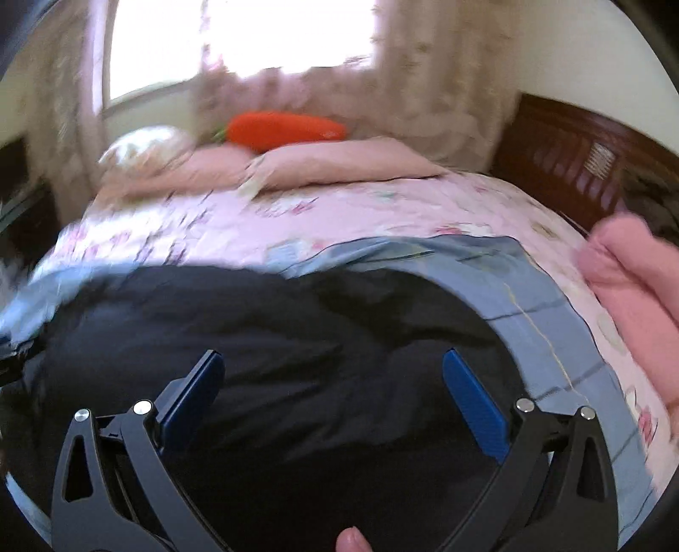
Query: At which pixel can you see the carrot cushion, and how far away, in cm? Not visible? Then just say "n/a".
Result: (285, 129), 88.4 cm
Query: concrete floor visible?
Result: no
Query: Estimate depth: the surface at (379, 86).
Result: The depth is 91.6 cm.
